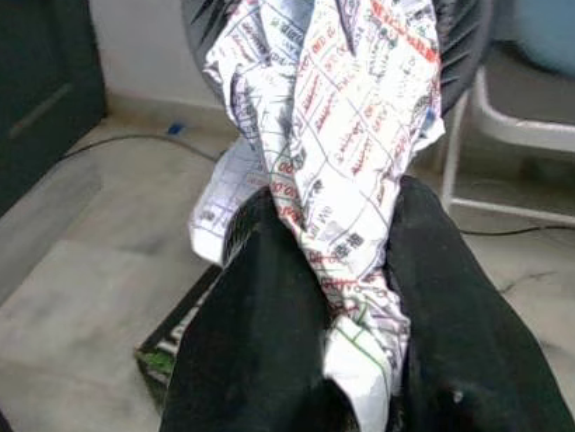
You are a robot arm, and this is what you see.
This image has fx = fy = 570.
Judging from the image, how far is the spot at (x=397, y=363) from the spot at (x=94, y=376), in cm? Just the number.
97.6
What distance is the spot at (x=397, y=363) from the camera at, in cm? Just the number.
6.1
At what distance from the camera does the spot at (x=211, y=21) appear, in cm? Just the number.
46.8
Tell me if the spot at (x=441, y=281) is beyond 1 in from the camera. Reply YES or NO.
YES
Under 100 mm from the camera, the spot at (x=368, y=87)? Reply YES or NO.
YES
